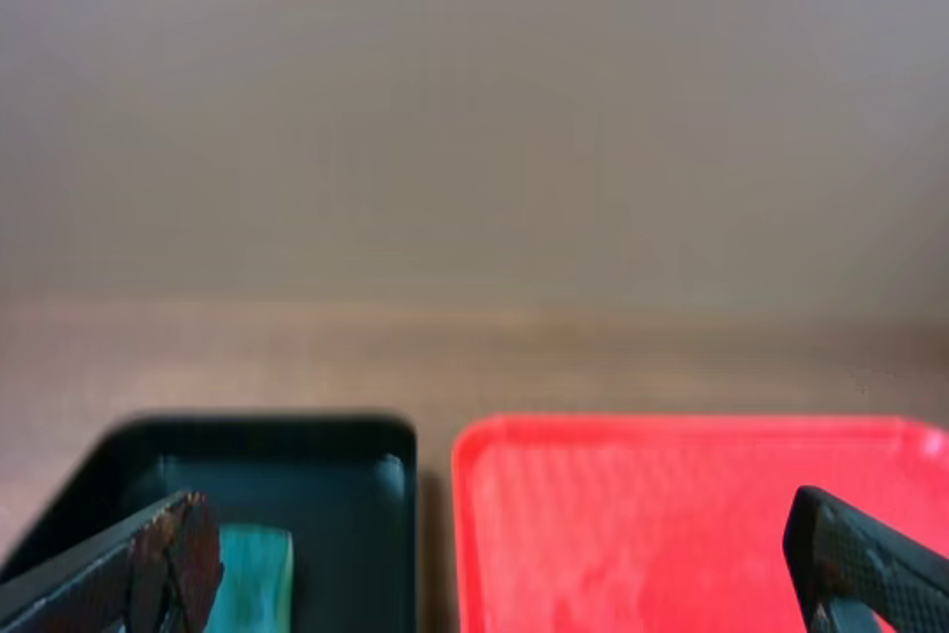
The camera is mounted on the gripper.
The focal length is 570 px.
What is the two-direction offset between the gripper axis and the sponge at pixel (253, 591)?
11.6cm left, 15.8cm down
How close are the fingertips to the tray at pixel (621, 509), distance-wise?
Around 29.9cm
What's the distance from my viewpoint to the sponge at pixel (253, 591)?
Around 26.3cm
